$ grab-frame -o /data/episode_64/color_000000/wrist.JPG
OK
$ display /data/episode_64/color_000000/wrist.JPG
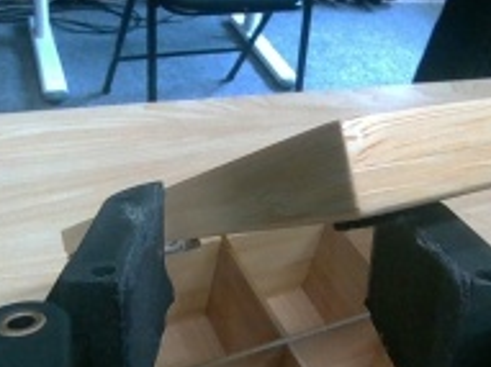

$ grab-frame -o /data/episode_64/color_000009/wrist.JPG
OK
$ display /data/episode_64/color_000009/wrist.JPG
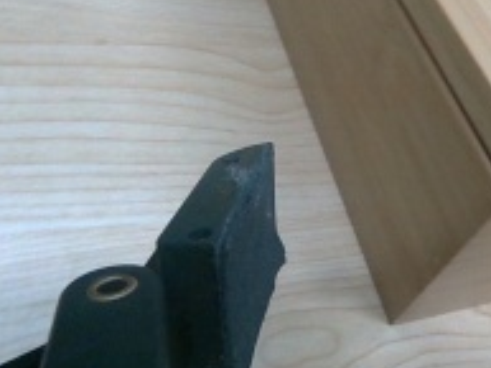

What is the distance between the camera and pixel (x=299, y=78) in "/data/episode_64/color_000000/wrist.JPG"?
1.55 m

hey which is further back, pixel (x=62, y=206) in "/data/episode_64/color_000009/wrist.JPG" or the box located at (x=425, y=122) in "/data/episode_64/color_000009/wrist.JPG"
pixel (x=62, y=206) in "/data/episode_64/color_000009/wrist.JPG"

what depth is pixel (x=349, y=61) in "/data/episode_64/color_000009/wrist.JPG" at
0.19 m

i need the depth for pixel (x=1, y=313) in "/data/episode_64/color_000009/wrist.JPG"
0.16 m

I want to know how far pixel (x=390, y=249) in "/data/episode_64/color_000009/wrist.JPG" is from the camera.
0.17 m

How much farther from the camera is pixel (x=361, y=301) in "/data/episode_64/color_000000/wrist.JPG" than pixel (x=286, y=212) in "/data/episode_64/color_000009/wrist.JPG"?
0.12 m

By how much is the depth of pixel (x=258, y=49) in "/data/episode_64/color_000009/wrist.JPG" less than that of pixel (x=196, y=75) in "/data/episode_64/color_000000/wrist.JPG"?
1.52 m

